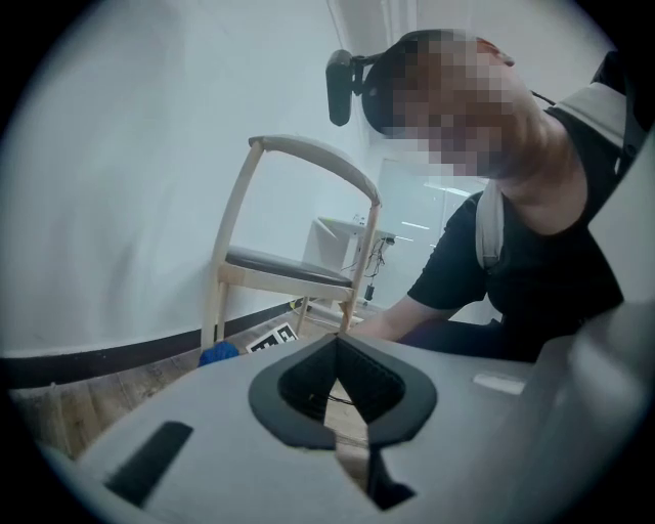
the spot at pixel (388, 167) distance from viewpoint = 2.11 metres
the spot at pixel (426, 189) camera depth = 1.96 metres
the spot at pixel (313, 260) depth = 1.32 metres
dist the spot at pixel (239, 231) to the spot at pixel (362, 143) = 2.13 metres
